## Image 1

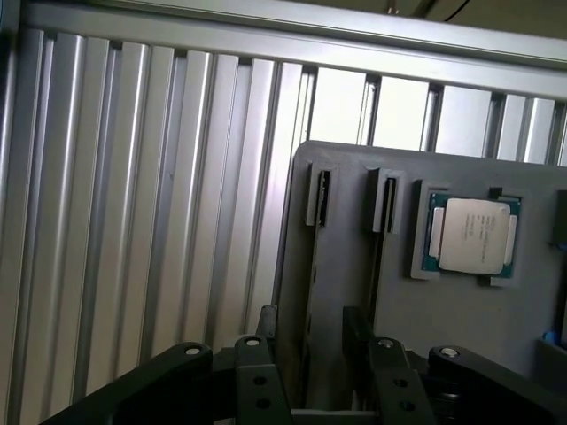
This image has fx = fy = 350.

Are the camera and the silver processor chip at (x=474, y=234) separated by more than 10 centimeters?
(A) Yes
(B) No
(A) Yes
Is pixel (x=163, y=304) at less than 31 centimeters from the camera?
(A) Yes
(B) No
(A) Yes
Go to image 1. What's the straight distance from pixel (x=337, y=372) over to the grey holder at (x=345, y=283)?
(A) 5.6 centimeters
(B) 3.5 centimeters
(A) 5.6 centimeters
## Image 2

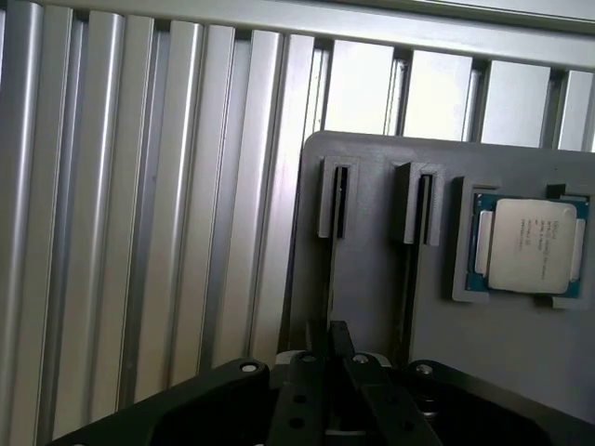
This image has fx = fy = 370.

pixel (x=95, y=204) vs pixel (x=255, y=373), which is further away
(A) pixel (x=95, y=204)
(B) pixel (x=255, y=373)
(A) pixel (x=95, y=204)
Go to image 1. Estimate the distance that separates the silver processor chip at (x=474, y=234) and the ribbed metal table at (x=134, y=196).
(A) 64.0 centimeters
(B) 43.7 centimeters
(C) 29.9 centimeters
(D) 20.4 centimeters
(D) 20.4 centimeters
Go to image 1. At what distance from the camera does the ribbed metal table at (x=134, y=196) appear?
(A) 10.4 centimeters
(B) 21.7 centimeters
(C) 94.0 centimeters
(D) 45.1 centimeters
(B) 21.7 centimeters
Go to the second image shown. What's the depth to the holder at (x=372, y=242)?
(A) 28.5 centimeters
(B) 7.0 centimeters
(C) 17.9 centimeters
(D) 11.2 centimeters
(C) 17.9 centimeters
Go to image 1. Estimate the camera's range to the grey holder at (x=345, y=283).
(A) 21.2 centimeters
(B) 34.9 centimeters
(A) 21.2 centimeters
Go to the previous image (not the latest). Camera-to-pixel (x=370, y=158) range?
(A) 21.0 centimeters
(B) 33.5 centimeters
(A) 21.0 centimeters
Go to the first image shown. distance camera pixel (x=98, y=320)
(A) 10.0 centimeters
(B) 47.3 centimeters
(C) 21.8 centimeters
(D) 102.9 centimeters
(C) 21.8 centimeters
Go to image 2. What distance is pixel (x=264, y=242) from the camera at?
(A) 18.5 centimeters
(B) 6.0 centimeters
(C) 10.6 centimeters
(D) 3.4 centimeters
(A) 18.5 centimeters
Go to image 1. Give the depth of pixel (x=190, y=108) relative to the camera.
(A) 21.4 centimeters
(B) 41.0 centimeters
(A) 21.4 centimeters
